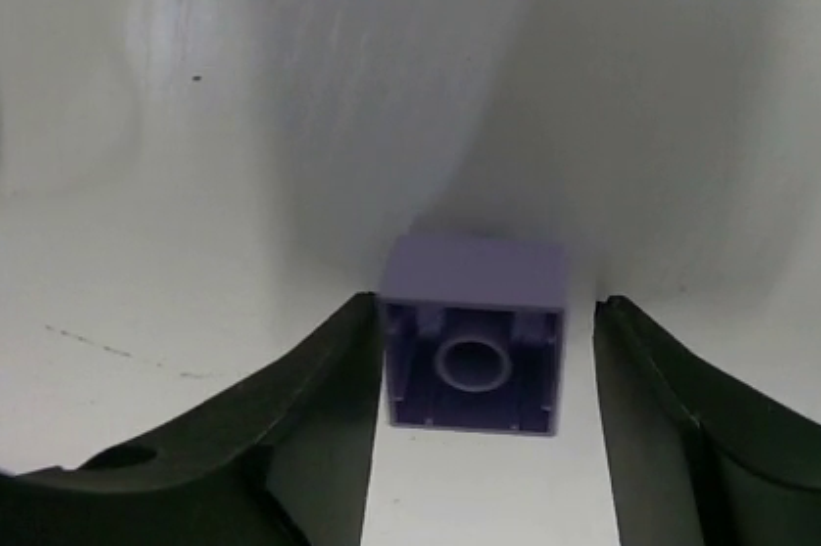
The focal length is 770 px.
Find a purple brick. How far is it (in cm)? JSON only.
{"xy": [471, 306], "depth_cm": 12.6}
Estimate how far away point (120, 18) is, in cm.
12.8
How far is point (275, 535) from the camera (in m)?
0.08
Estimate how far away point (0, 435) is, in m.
0.19
